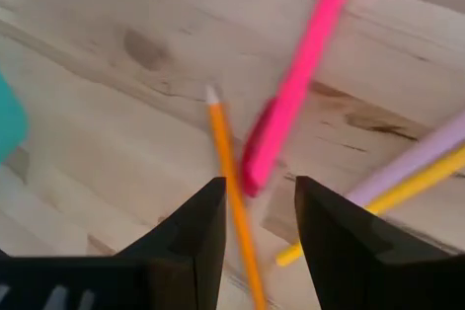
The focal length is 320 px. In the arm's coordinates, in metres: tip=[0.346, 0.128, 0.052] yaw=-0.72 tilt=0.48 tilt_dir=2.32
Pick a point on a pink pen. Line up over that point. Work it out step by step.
Pink pen: pixel (299, 83)
Where the gripper would land: (308, 140)
Gap right in the image: about -0.006 m
Gap up in the image: about 0.028 m
Image right, in the arm's axes = (cos(yaw), sin(yaw)) = (cos(-0.72), sin(-0.72)) = (0.752, -0.659)
Image up, in the arm's axes = (-sin(yaw), cos(yaw)) = (0.659, 0.752)
Move = gap right * image right + gap up * image up = -0.006 * (0.752, -0.659) + 0.028 * (0.659, 0.752) = (0.014, 0.025) m
Goal = tip + move = (0.346, 0.128) + (0.014, 0.025) = (0.360, 0.153) m
Distance to move = sqrt(0.014^2 + 0.025^2) = 0.029 m
Lined up to begin with (within 0.02 m)? 0.029 >= 0.02, so no
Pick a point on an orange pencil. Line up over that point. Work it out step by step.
Orange pencil: pixel (236, 203)
Where the gripper would land: (308, 140)
Gap right in the image: about -0.038 m
Gap up in the image: about -0.043 m
Image right, in the arm's axes = (cos(yaw), sin(yaw)) = (cos(-0.72), sin(-0.72)) = (0.752, -0.659)
Image up, in the arm's axes = (-sin(yaw), cos(yaw)) = (0.659, 0.752)
Move = gap right * image right + gap up * image up = -0.038 * (0.752, -0.659) + (-0.043) * (0.659, 0.752) = (-0.057, -0.007) m
Goal = tip + move = (0.346, 0.128) + (-0.057, -0.007) = (0.289, 0.121) m
Distance to move = sqrt((-0.057)^2 + (-0.007)^2) = 0.057 m
Lined up to begin with (within 0.02 m)? 0.057 >= 0.02, so no
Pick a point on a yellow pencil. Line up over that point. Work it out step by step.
Yellow pencil: pixel (426, 182)
Where the gripper would land: (308, 140)
Gap right in the image: about 0.052 m
Gap up in the image: about -0.010 m
Image right, in the arm's axes = (cos(yaw), sin(yaw)) = (cos(-0.72), sin(-0.72)) = (0.752, -0.659)
Image up, in the arm's axes = (-sin(yaw), cos(yaw)) = (0.659, 0.752)
Move = gap right * image right + gap up * image up = 0.052 * (0.752, -0.659) + (-0.010) * (0.659, 0.752) = (0.033, -0.042) m
Goal = tip + move = (0.346, 0.128) + (0.033, -0.042) = (0.379, 0.086) m
Distance to move = sqrt(0.033^2 + (-0.042)^2) = 0.053 m
Lined up to begin with (within 0.02 m)? 0.053 >= 0.02, so no
